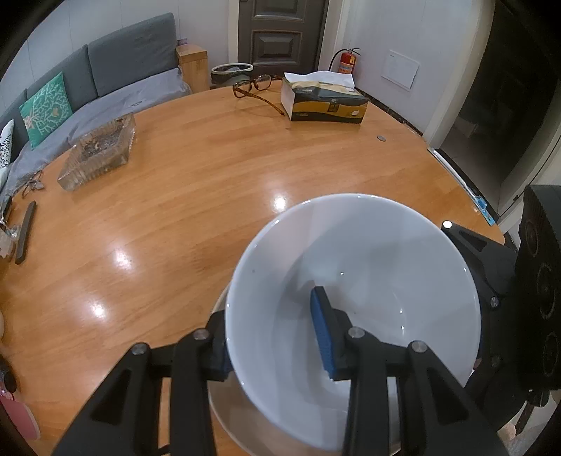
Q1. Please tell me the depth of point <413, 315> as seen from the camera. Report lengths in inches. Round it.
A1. 4

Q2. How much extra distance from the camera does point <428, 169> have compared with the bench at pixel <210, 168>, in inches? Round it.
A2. 2

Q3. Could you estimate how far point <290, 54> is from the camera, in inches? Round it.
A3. 59

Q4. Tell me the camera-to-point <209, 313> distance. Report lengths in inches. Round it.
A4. 7

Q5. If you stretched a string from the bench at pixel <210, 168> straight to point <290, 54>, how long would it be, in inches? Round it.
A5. 82

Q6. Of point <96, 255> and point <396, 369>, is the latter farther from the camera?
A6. No

